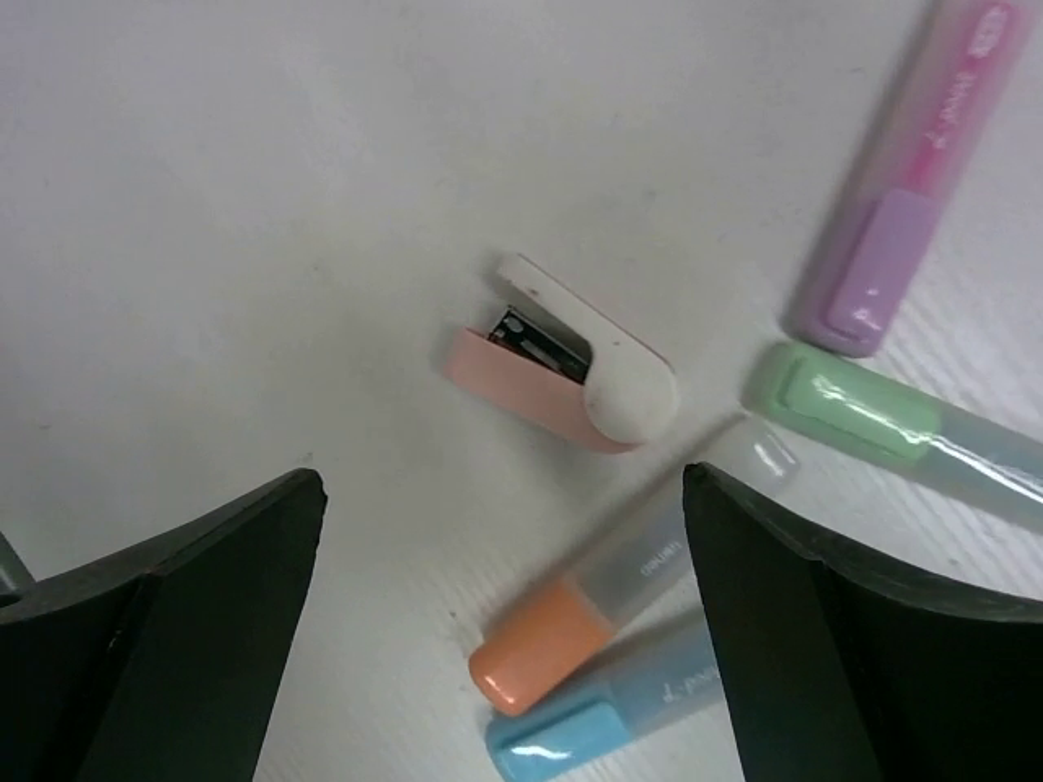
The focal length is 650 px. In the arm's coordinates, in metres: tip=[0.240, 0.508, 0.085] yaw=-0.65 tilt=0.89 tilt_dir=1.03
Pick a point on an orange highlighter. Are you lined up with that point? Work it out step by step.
Orange highlighter: pixel (577, 611)
Where the gripper would land, going straight down: (532, 456)
Offset right in the picture ≈ 0.014 m
Offset up in the picture ≈ -0.046 m
Picture right, in the arm's axes = (cos(yaw), sin(yaw)) = (cos(-0.65), sin(-0.65)) = (0.796, -0.605)
Picture up, in the arm's axes = (-sin(yaw), cos(yaw)) = (0.605, 0.796)
Move = offset right * picture right + offset up * picture up = 0.014 * (0.796, -0.605) + (-0.046) * (0.605, 0.796) = (-0.017, -0.045) m
Target = tip + move = (0.240, 0.508) + (-0.017, -0.045) = (0.223, 0.463) m
Distance to move = sqrt((-0.017)^2 + (-0.045)^2) = 0.048 m
Lined up (within 0.02 m)? 0.048 >= 0.02, so no
